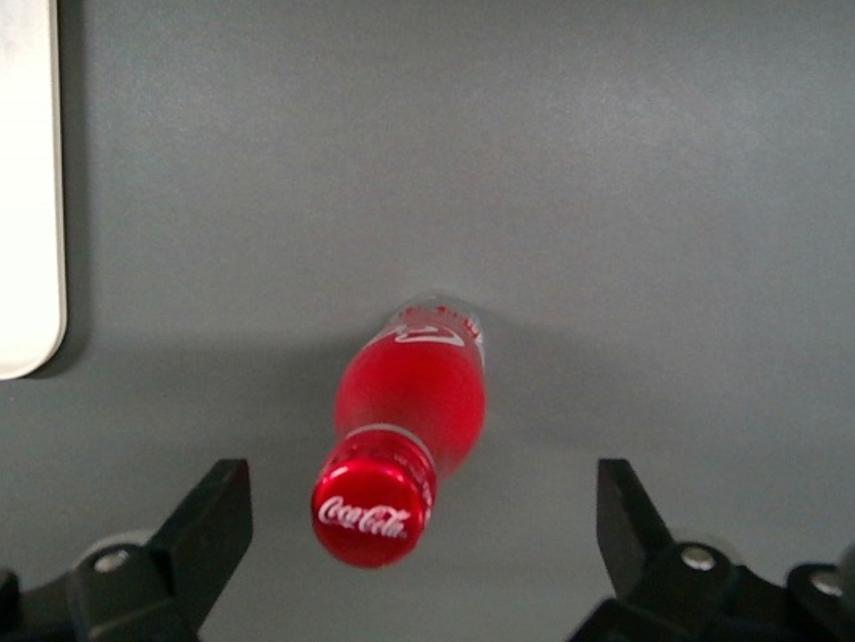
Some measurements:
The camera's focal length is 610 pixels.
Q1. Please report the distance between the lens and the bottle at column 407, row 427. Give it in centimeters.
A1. Around 16.1 cm.

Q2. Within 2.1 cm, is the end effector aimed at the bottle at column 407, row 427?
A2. yes

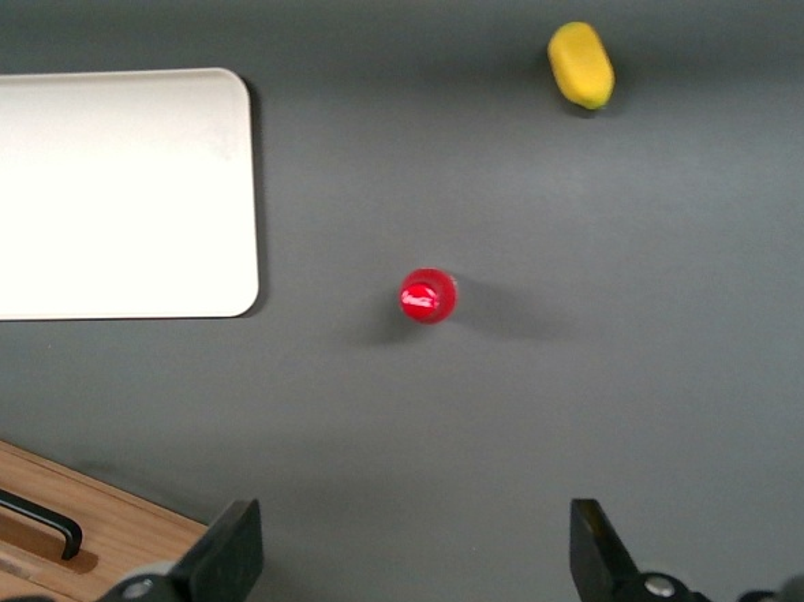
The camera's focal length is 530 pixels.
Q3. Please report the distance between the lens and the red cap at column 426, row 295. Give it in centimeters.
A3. Around 48.5 cm.

